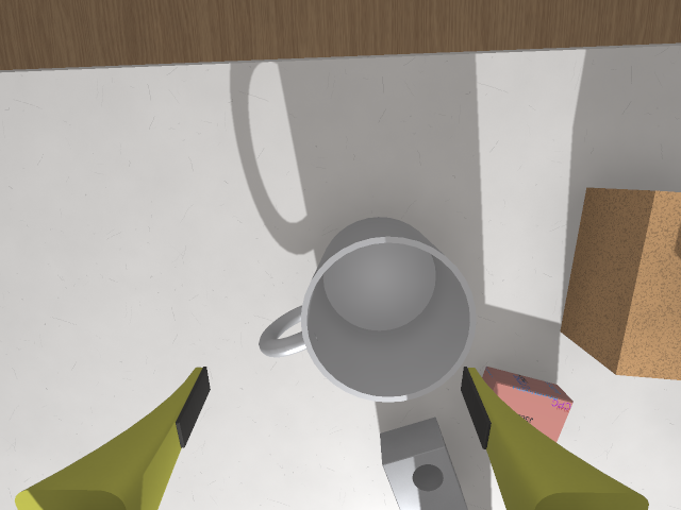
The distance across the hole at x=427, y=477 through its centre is 2 cm.
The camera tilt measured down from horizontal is 79 degrees.
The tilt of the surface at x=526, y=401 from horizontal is 0 degrees.
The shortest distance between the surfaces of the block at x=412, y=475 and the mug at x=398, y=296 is 8 cm.
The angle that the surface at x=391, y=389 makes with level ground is 90 degrees.
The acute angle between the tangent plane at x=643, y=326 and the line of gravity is 90 degrees.
